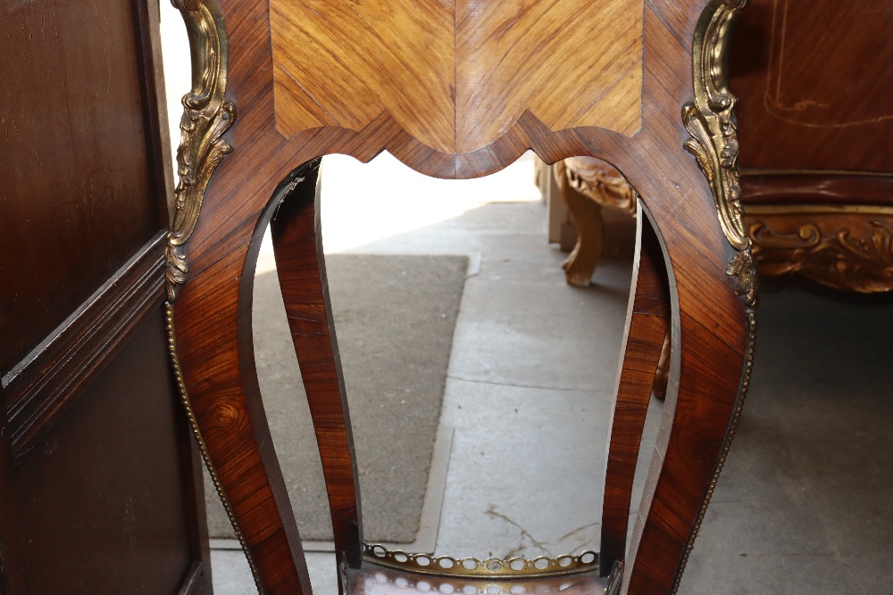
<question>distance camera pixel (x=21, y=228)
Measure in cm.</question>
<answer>162.4 centimeters.</answer>
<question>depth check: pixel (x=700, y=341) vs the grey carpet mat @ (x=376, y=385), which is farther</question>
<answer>The grey carpet mat @ (x=376, y=385).</answer>
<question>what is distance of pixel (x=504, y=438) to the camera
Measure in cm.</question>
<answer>287.0 centimeters.</answer>
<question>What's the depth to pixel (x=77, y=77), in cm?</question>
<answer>173.8 centimeters.</answer>
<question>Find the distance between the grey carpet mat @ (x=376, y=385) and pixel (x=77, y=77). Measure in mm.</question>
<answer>1502 millimeters.</answer>
